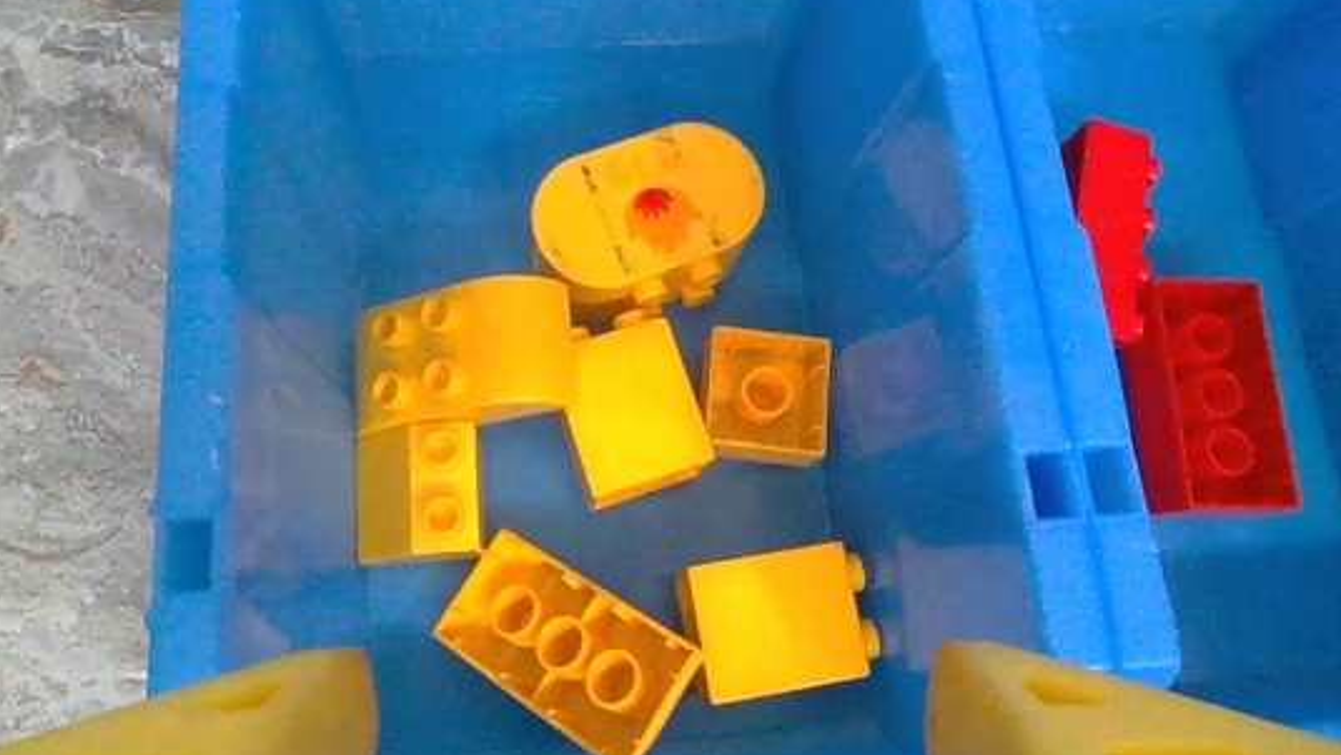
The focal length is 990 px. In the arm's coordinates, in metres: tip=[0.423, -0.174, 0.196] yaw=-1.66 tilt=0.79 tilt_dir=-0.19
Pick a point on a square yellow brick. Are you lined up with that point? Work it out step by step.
Square yellow brick: pixel (640, 440)
Where the gripper would land, going straight down: (590, 688)
Offset right in the image ≈ 0.011 m
Offset up in the image ≈ 0.058 m
Image right, in the arm's axes = (cos(yaw), sin(yaw)) = (cos(-1.66), sin(-1.66)) = (-0.089, -0.996)
Image up, in the arm's axes = (-sin(yaw), cos(yaw)) = (0.996, -0.089)
Move = offset right × image right + offset up × image up = 0.011 × (-0.089, -0.996) + 0.058 × (0.996, -0.089) = (0.057, -0.016) m
New position = tip + move = (0.423, -0.174) + (0.057, -0.016) = (0.480, -0.190) m
Distance to move = √(0.057² + (-0.016)²) = 0.059 m
Lined up (within 0.02 m)? 0.059 ≥ 0.02, so no
